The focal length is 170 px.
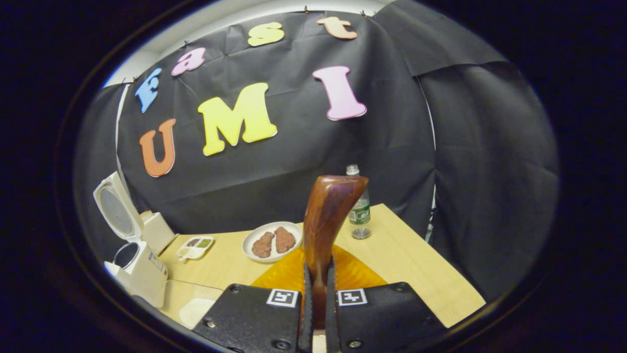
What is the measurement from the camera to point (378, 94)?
59.9cm

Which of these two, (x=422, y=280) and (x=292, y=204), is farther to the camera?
(x=292, y=204)

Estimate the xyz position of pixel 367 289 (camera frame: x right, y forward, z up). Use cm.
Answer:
(2.6, 5.8, -6.2)

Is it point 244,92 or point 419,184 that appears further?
point 419,184

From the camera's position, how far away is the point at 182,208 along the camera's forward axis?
59.4cm

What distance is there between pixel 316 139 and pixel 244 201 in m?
0.416

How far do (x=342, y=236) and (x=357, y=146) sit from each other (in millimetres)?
413

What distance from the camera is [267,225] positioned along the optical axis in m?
0.527

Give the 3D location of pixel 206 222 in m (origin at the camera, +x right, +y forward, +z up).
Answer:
(-0.517, 0.631, -0.247)

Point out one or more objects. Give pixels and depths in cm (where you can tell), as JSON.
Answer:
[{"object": "brown wooden spoon", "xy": [329, 214], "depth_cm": 7.8}, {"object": "small white tray", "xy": [194, 246], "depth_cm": 43.6}, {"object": "water bottle", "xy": [359, 209]}]

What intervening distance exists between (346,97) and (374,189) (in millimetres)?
467

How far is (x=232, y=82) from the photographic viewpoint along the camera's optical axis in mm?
544

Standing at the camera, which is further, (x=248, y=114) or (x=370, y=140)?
(x=370, y=140)

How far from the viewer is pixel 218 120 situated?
0.576m

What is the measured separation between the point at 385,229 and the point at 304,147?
0.439 meters

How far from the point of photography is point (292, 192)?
655mm

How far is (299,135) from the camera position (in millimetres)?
612

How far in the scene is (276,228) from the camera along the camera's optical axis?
52.4 cm
